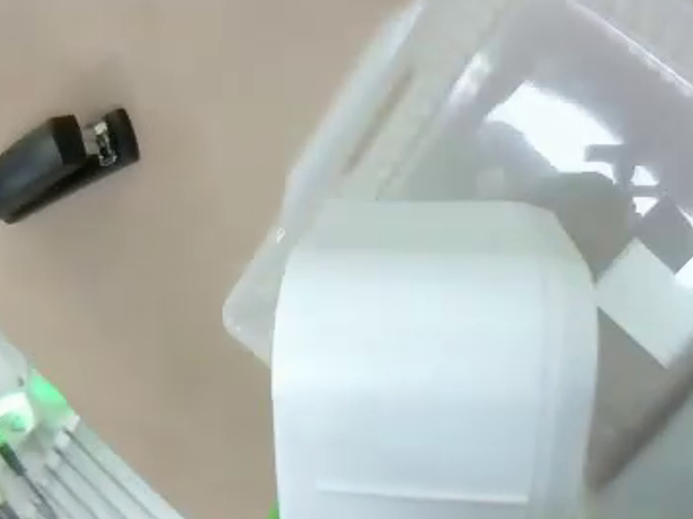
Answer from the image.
(1) Along the viewing direction, how far away is the surface at <110, 373>? Tell me briefly.
Solution: I'd say 46.6 cm.
(2) For this image, determine the depth of the surface at <539, 225>. Tell me briefly.
Solution: About 11.0 cm.
(3) Along the viewing direction, how far away is the surface at <662, 71>? Tell me briefly.
Solution: 27.7 cm, roughly.
(4) The surface at <84, 363> or the surface at <301, 174>, which one's closer? Tell me briefly.
Solution: The surface at <301, 174>.
(5) How far is the surface at <196, 463> from where the picture was taken? Tell me briefly.
Solution: Around 44.1 cm.
(6) What distance separates the surface at <43, 285> from the camera? Tell me briefly.
Solution: The depth is 48.5 cm.
